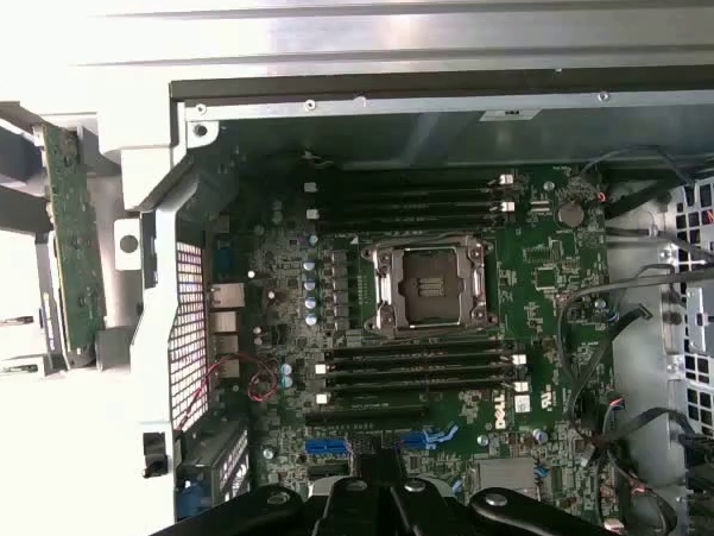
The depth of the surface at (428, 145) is 31 cm.
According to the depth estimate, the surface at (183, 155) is 21 cm from the camera.
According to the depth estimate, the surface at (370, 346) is 36 cm from the camera.
